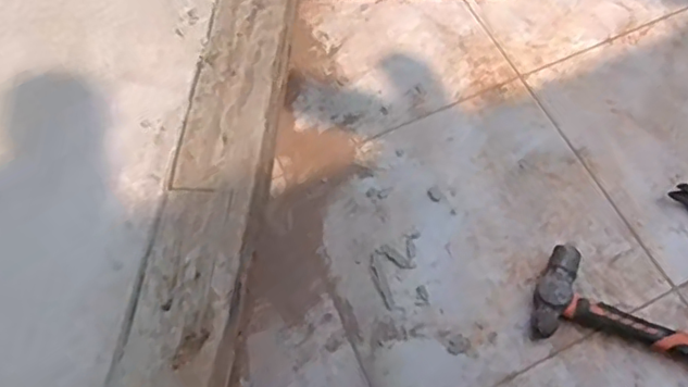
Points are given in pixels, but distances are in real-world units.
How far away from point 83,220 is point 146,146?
73 mm

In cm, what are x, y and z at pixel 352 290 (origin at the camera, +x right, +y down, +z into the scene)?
(1.6, 12.4, 86.8)

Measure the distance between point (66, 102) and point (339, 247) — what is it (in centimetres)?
41.3

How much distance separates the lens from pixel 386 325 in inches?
33.05

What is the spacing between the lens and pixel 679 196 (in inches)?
32.40

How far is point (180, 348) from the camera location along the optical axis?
0.457 m

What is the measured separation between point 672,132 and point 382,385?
558mm

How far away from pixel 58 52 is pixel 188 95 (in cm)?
14.0

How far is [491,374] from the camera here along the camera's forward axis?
0.784m

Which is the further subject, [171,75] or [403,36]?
[403,36]

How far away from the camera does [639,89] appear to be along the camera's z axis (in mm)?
943

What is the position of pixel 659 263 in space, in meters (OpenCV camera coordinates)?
(0.421, 0.095, 0.818)

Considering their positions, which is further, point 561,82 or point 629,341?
point 561,82

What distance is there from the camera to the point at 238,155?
1.752ft

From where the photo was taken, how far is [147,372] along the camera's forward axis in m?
0.456

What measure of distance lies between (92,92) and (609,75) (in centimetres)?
74.1

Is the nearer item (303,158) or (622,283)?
(622,283)

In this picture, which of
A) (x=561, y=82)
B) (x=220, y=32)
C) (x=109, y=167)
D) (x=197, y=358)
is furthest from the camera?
(x=561, y=82)

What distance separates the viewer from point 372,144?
97.3cm

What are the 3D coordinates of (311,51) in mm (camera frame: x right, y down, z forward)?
(-52, -239, 1080)

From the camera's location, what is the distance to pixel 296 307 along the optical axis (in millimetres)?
874

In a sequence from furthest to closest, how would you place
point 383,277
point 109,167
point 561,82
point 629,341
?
point 561,82, point 383,277, point 629,341, point 109,167

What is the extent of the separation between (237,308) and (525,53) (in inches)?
28.34
